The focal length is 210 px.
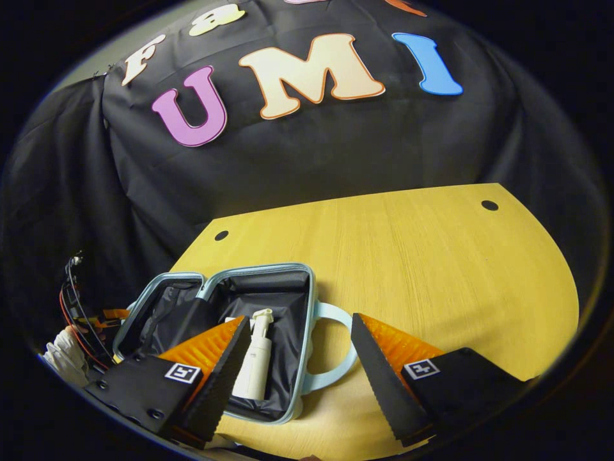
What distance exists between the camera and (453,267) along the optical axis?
1.047 feet

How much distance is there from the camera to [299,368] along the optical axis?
0.602 feet

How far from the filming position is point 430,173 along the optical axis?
1.823 ft

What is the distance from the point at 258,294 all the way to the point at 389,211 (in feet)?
1.356

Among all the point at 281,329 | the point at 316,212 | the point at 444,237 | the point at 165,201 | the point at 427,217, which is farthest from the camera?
the point at 165,201

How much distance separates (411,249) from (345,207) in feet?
0.913

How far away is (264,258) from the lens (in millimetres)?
508

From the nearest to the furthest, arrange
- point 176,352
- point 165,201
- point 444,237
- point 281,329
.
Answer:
point 176,352 → point 281,329 → point 444,237 → point 165,201

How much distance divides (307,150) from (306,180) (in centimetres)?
11.3

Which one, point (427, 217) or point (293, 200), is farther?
point (293, 200)

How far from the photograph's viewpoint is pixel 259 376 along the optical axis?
208 millimetres

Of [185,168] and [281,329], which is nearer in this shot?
[281,329]

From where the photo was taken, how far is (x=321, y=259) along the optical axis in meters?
0.450

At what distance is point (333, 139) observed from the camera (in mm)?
554

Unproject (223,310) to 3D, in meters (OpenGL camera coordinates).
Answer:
(-0.164, -0.179, -0.351)

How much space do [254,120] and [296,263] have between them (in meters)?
0.506

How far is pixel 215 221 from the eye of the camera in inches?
31.98

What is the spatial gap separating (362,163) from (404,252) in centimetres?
34.6

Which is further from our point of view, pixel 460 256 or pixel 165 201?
pixel 165 201

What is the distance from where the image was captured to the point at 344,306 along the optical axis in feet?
1.079

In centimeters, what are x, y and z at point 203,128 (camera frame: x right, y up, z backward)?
(-34.1, 39.4, -54.4)

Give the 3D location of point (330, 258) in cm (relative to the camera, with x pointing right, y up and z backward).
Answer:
(5.2, -6.9, -44.5)

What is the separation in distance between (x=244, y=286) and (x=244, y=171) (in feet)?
1.492
